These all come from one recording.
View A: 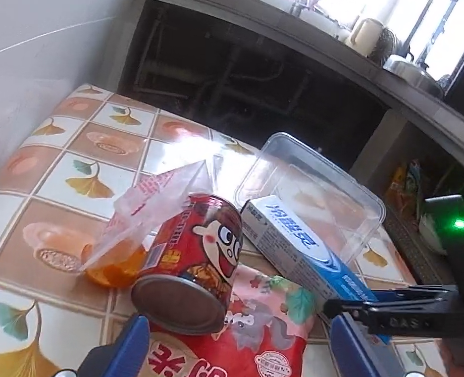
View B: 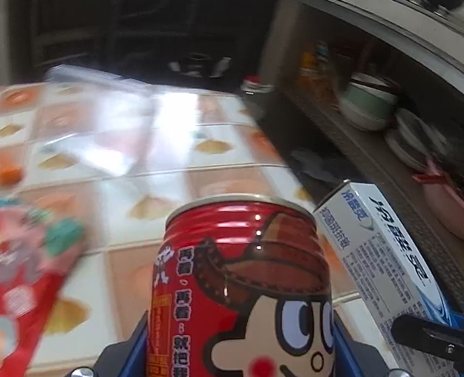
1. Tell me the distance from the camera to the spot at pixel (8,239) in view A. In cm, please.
19.1 cm
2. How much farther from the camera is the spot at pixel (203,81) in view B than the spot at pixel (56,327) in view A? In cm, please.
102.0 cm
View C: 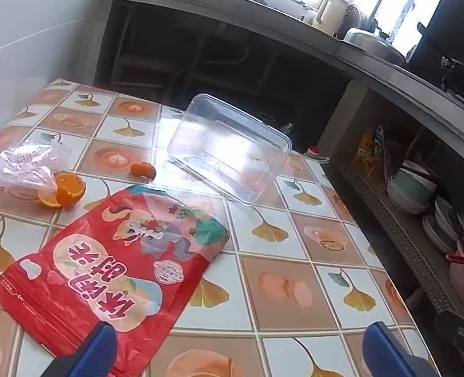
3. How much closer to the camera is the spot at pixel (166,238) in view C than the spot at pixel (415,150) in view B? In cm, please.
45.7 cm
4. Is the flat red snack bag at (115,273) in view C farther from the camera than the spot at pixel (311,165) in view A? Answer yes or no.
No
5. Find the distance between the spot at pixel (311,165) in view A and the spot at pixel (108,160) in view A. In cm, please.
23.9 cm
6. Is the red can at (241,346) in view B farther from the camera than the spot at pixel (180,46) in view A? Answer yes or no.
No
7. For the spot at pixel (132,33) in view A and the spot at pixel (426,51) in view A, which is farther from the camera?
The spot at pixel (426,51) in view A
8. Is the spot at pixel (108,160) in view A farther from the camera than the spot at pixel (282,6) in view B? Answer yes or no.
No
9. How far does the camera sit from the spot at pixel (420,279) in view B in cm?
14.9 cm
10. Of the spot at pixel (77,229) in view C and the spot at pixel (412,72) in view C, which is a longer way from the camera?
The spot at pixel (412,72) in view C
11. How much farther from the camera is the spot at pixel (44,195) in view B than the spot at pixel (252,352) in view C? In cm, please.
5.6 cm
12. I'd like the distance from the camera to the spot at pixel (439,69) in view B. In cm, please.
49.0 cm
